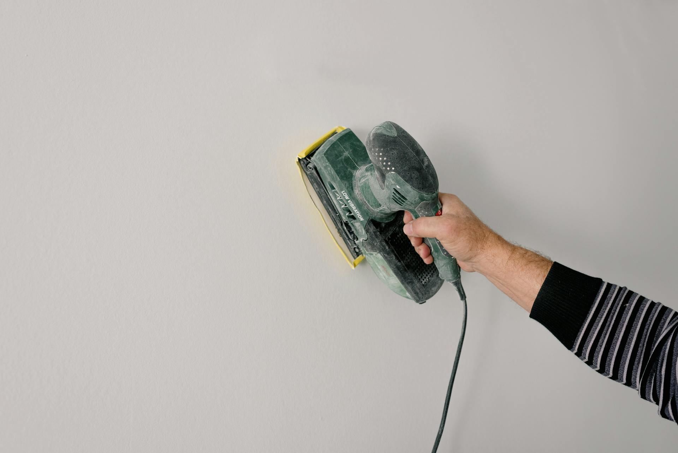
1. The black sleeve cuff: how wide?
0.09 metres.
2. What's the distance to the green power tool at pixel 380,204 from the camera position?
0.77 metres.
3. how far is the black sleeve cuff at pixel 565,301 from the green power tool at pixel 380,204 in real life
0.26 metres.
